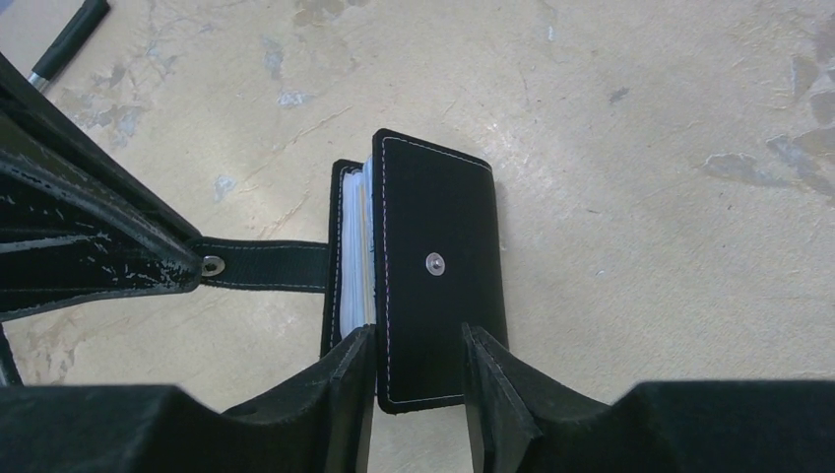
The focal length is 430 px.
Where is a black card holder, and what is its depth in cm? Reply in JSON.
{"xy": [436, 222], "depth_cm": 17.1}
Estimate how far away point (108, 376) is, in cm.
25.3
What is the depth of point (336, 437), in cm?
8.2
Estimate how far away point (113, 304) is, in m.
0.267
